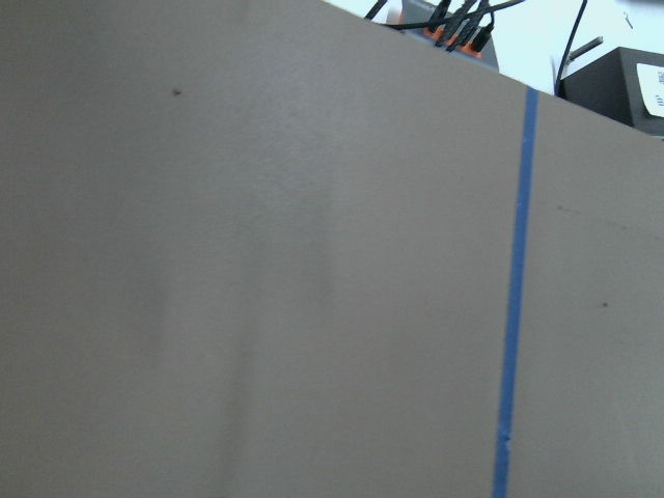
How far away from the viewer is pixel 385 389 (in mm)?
252

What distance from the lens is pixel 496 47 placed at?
0.483 metres

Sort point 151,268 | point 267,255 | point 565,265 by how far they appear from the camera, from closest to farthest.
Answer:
point 151,268, point 267,255, point 565,265

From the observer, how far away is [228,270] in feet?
0.752

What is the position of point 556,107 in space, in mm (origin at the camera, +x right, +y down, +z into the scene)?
(156, -98, 335)

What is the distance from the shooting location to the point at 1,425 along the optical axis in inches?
7.33

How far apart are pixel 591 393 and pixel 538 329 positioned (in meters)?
0.058

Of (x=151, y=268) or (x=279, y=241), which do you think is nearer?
(x=151, y=268)

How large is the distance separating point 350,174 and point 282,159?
0.039m

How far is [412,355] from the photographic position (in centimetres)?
26.1

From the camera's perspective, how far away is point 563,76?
513 mm

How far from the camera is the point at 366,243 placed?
261 mm

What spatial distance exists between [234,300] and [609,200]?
273mm

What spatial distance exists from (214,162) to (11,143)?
8.4 cm

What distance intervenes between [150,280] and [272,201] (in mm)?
69

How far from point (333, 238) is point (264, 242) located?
38 mm

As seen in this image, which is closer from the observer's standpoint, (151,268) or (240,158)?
(151,268)

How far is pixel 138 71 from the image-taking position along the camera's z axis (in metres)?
0.227

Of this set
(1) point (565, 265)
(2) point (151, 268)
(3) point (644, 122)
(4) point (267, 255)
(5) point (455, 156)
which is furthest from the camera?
(3) point (644, 122)

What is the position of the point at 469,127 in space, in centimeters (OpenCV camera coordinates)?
(8.5, -7.5, 30.1)

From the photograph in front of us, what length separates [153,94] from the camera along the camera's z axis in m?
0.228

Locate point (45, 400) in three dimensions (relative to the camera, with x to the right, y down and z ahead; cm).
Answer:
(-11.6, 6.2, 19.3)
